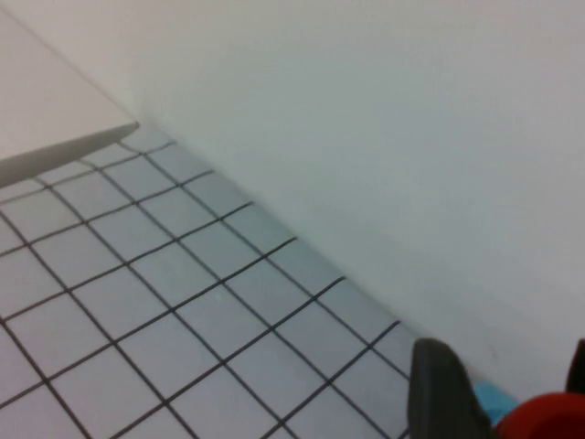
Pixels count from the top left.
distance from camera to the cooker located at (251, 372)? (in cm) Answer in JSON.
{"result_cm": null}
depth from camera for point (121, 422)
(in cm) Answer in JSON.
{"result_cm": 28.1}
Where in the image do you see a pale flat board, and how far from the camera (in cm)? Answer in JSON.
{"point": [46, 120], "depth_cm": 47.8}
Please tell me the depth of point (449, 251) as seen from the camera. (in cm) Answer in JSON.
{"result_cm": 31.6}
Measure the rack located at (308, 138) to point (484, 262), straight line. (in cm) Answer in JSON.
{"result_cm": null}
